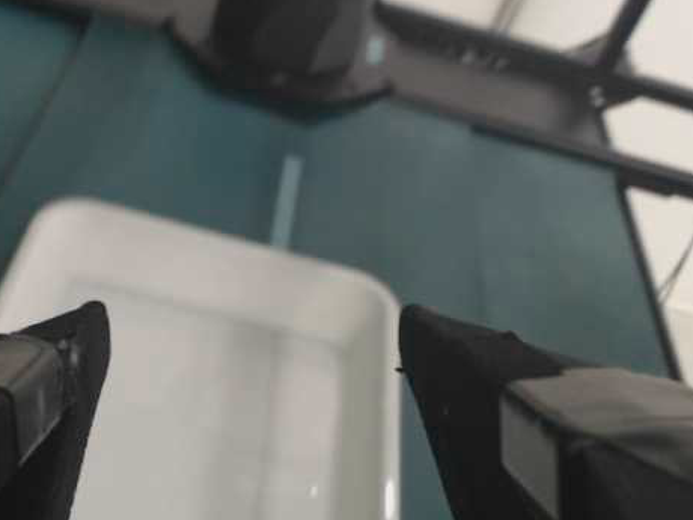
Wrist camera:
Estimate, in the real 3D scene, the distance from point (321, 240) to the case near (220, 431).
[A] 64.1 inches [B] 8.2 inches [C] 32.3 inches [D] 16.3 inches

[B] 8.2 inches

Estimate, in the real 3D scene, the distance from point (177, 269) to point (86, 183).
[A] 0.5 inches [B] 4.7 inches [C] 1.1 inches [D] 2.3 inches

[B] 4.7 inches

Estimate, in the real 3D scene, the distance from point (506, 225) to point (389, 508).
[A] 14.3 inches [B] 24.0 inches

[A] 14.3 inches

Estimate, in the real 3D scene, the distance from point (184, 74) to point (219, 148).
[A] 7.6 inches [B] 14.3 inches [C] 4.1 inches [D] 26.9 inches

[C] 4.1 inches

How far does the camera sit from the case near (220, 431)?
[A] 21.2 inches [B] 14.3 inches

[A] 21.2 inches

